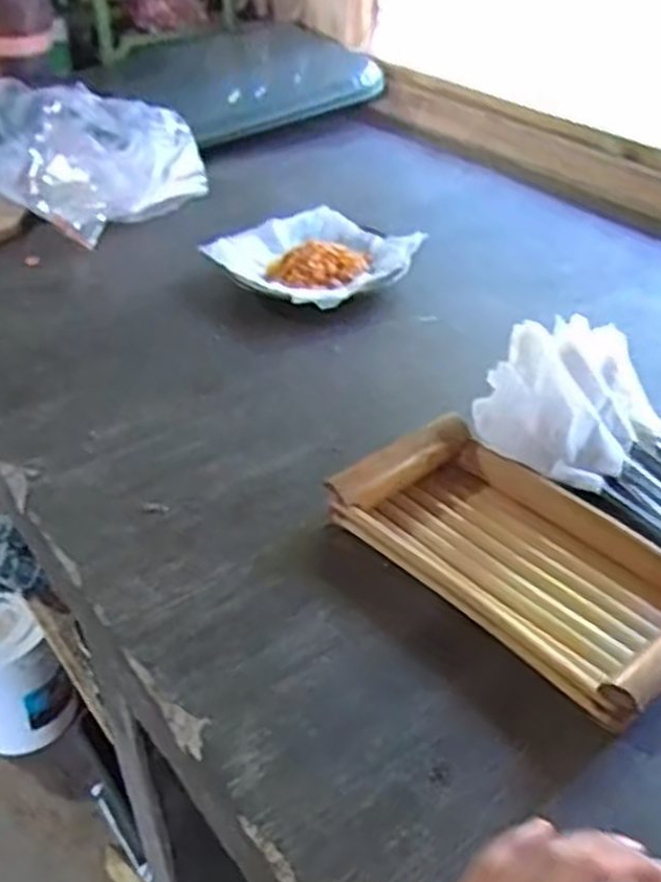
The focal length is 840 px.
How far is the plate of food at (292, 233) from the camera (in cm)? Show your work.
Edge pixels: (199, 250), (426, 234)
True size ~ 23.6 cm
Apparent size = sqrt((426 - 199)**2 + (250 - 234)**2) = 228 px
Depth = focal length * true size / apparent size = 840 * 23.6 / 228 = 86.9 cm
